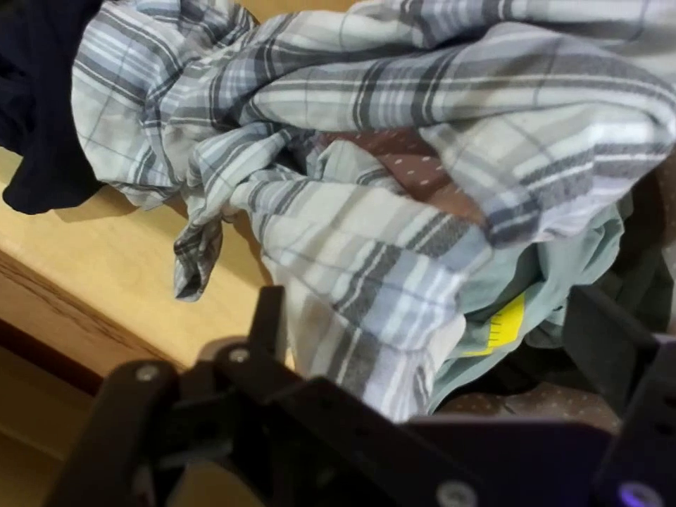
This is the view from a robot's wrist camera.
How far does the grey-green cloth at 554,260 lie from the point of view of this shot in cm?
~33.9 centimeters

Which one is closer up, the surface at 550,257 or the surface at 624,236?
the surface at 550,257

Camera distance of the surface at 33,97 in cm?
~45.6 centimeters

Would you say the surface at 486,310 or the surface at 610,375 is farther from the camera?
the surface at 486,310

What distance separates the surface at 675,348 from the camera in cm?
~11.8 centimeters

